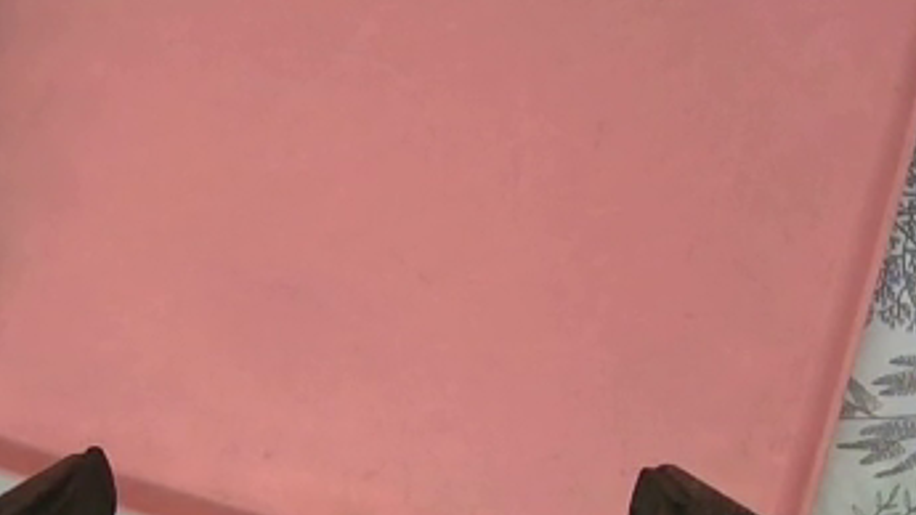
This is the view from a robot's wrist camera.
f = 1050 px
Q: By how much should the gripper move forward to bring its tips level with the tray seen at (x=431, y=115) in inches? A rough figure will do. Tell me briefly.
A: Still 7 inches.
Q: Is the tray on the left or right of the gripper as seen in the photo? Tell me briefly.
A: The tray? right.
